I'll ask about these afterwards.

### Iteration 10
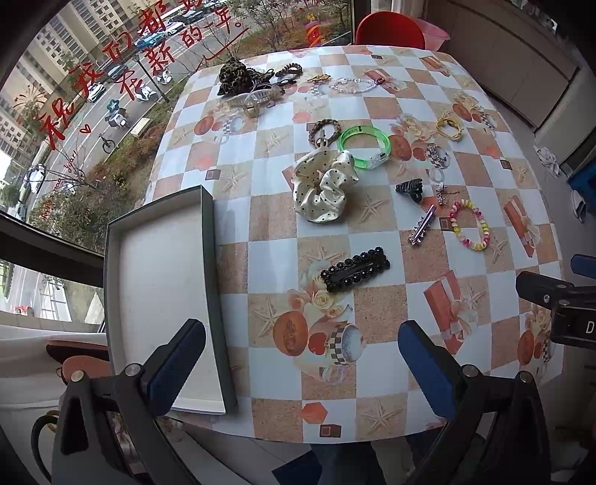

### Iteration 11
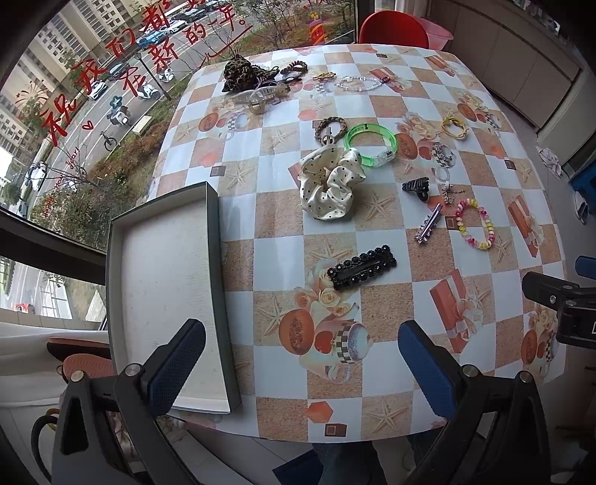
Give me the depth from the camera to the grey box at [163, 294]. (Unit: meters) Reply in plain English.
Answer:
That's 0.289 metres.
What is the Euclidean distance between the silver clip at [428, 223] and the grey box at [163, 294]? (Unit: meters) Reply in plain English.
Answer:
It comes to 0.376 metres.
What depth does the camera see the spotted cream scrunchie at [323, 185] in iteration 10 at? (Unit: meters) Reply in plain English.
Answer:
Somewhere near 0.268 metres.
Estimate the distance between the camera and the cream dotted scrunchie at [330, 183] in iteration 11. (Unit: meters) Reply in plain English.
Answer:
Roughly 0.266 metres.
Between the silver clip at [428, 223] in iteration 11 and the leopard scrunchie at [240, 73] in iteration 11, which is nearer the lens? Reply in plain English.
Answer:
The silver clip is nearer the lens.
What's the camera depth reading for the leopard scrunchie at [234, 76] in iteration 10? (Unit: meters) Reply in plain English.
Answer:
The camera is 0.359 metres from the leopard scrunchie at [234, 76] in iteration 10.
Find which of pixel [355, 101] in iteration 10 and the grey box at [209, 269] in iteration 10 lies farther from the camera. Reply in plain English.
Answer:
It would be pixel [355, 101] in iteration 10.
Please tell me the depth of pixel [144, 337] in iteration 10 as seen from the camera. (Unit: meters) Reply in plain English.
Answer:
Close to 0.278 metres.
